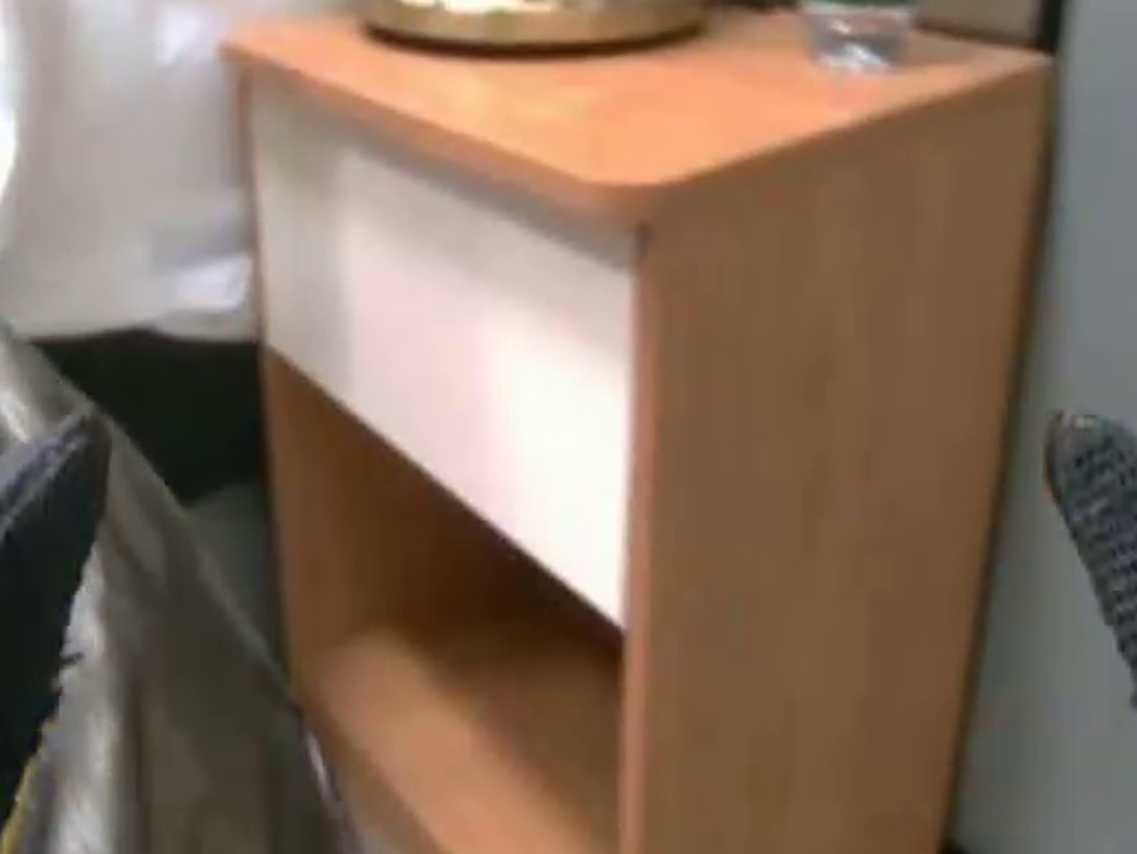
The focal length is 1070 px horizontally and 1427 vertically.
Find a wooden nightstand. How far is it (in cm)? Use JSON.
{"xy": [646, 336], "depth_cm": 45.4}
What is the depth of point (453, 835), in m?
0.730
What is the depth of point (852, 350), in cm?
55.0
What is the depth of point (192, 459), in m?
0.802
